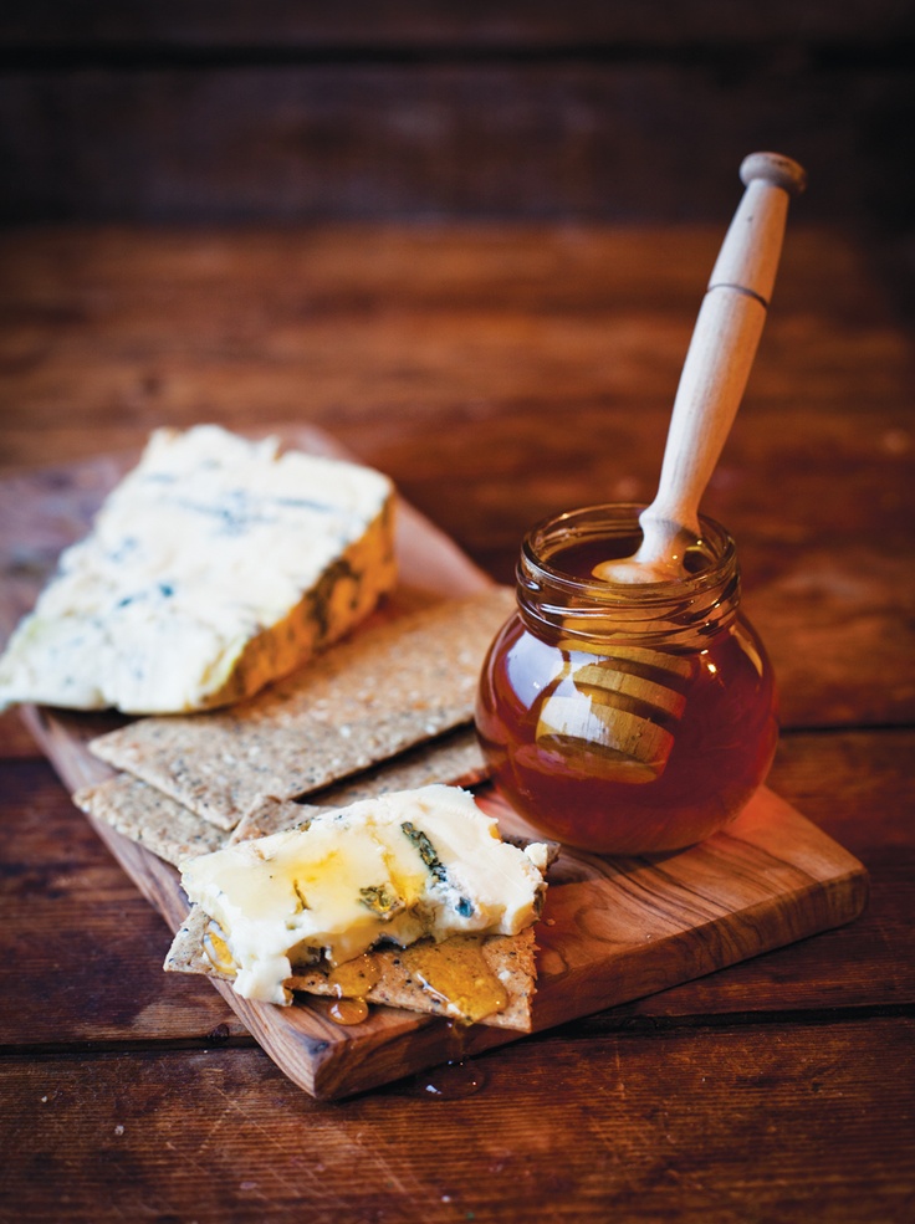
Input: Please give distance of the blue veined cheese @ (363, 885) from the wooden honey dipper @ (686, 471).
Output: roughly 116mm
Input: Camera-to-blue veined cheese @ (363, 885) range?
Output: roughly 369mm
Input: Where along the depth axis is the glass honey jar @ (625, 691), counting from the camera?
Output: roughly 383mm
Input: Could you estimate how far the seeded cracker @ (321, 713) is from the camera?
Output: roughly 457mm
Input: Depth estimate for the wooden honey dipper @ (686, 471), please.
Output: roughly 402mm
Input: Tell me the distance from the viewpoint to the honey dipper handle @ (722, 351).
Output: roughly 401mm
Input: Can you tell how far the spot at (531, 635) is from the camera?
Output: roughly 401mm
